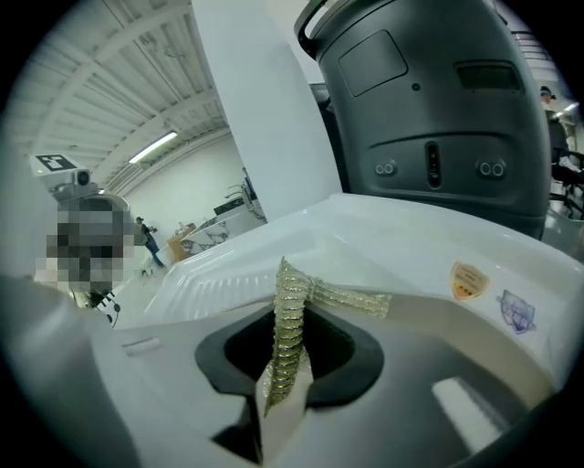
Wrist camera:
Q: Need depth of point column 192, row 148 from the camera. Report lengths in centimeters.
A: About 267.6 centimeters
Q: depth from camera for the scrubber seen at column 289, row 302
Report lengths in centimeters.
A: About 9.3 centimeters
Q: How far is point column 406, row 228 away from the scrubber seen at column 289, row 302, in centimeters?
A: About 17.1 centimeters
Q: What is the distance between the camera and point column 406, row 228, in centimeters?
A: About 14.9 centimeters
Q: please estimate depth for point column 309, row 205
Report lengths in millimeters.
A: About 363 millimeters
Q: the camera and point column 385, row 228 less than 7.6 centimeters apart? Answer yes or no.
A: No
